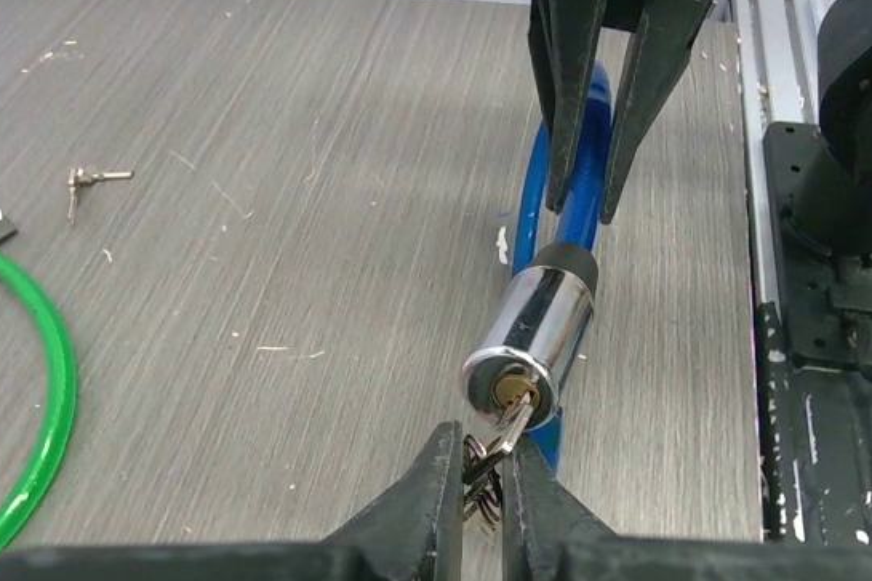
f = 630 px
gripper axis vs the chrome cylinder at pixel (x=540, y=327): inside 1 centimetre?

no

How far are you from the key at pixel (x=519, y=429)? Measure from the fingertips.

~1.5 centimetres

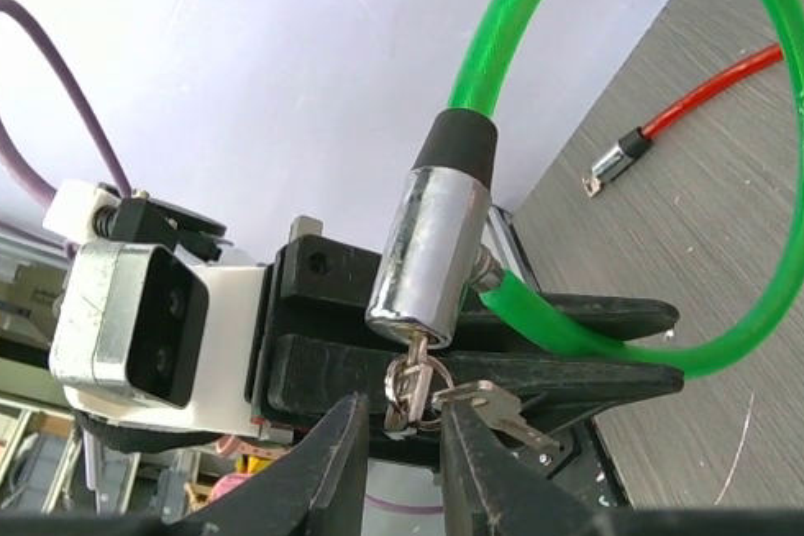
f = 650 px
How far are you from the key at pixel (x=419, y=389)? Measure from the fingertips.

~0.8 centimetres

